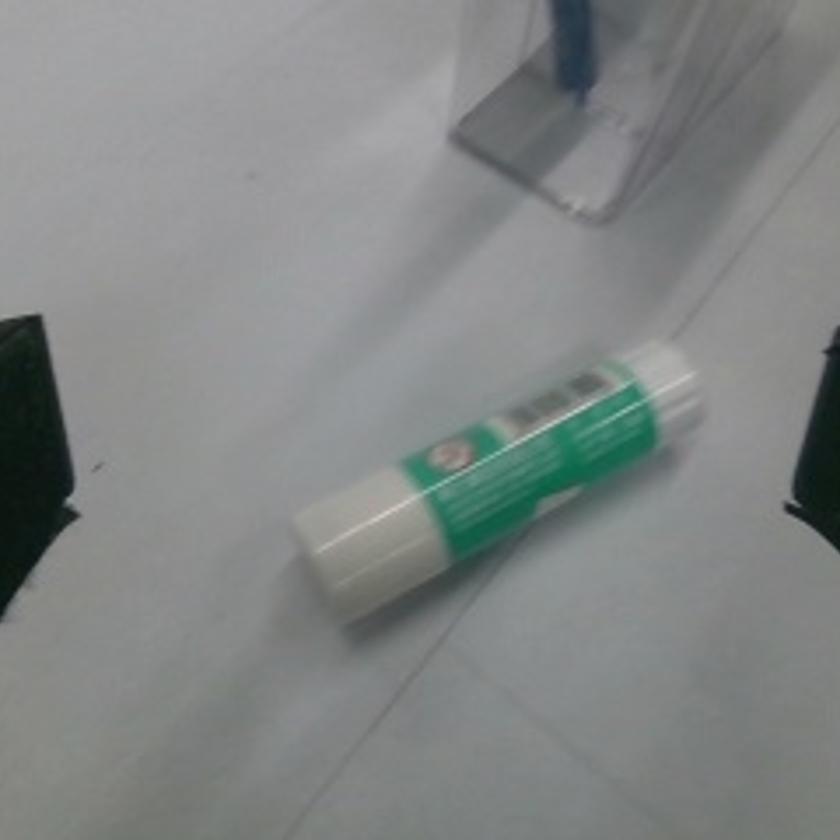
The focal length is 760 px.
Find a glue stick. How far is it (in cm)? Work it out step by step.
Location: (498, 477)
Endpoints: (316, 573), (688, 363)
Size in pixels = √((688 - 316)² + (573 - 363)²) = 427 px
Physical size ≈ 9.5 cm
Distance = focal length · physical size / size in pixels = 760 · 9.5 / 427 = 16.9 cm
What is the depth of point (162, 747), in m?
0.155
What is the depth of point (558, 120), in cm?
23.3
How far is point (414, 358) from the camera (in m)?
0.199
